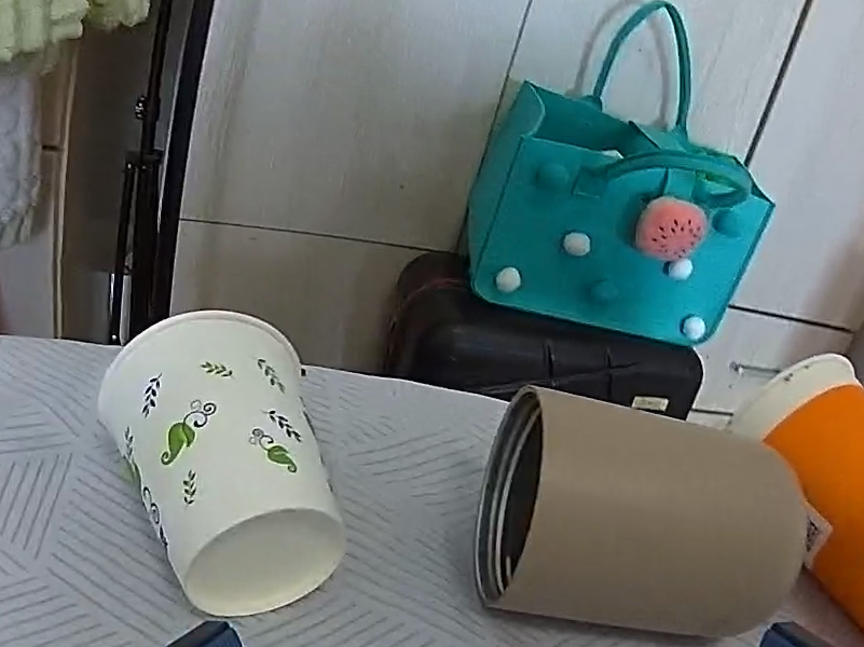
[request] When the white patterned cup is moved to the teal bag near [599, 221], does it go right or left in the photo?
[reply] right
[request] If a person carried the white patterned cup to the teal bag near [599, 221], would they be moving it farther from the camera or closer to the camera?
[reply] farther
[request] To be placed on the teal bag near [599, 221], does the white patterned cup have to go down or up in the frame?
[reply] up
